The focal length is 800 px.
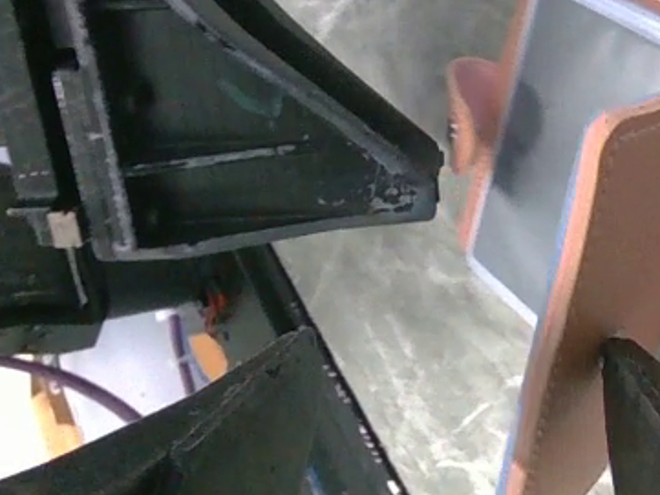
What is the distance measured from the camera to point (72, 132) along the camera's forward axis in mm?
202

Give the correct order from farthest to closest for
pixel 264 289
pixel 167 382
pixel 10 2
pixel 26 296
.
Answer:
pixel 167 382
pixel 264 289
pixel 26 296
pixel 10 2

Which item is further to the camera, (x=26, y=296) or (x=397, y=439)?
(x=26, y=296)

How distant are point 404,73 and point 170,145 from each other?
10.5cm

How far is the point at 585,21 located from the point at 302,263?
219mm

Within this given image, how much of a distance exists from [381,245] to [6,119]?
0.152m

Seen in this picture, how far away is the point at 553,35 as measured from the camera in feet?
0.662

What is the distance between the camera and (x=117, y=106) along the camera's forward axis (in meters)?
0.203

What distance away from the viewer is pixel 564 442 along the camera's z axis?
0.145m

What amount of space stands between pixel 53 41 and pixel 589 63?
0.424 ft

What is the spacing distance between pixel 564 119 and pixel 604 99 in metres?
0.015

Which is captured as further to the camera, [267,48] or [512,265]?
[512,265]

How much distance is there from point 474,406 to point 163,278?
21.5 centimetres

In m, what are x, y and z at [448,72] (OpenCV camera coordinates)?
(0.039, -0.057, 0.256)

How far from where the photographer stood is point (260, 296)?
412mm

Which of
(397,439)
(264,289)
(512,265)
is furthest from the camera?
(264,289)

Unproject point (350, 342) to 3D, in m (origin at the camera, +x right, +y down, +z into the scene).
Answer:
(0.010, 0.042, 0.355)

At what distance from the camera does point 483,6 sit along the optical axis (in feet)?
0.791

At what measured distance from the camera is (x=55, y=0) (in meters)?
0.199

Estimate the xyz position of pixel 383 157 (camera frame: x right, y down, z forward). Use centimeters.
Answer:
(1.5, -2.4, 21.1)

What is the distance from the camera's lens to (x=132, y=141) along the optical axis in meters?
0.208

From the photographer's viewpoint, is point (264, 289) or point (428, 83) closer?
point (428, 83)

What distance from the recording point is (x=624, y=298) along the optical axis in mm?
140
